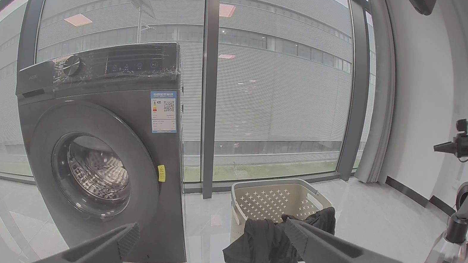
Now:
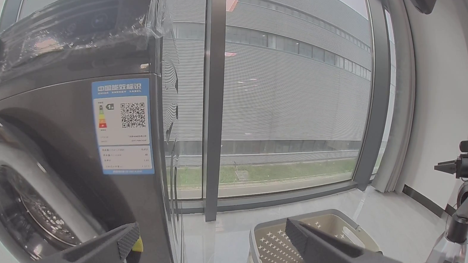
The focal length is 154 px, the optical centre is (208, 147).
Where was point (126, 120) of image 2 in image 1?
[166, 108]
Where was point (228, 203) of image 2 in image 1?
[222, 184]
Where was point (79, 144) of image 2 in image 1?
[140, 119]
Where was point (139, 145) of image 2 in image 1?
[171, 119]
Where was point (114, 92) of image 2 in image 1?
[161, 96]
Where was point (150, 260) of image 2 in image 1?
[167, 191]
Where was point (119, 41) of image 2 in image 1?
[164, 74]
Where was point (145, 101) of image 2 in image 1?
[174, 100]
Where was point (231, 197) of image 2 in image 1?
[224, 180]
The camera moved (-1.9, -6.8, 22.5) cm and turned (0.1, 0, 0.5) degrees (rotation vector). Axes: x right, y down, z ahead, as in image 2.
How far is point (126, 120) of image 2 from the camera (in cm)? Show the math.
Match in image 1: (166, 108)
Lens distortion: too large to triangulate
Estimated depth ≈ 15.9 cm
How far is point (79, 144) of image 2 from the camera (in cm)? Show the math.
Match in image 1: (140, 119)
Lens distortion: too large to triangulate
Estimated depth ≈ 15.7 cm
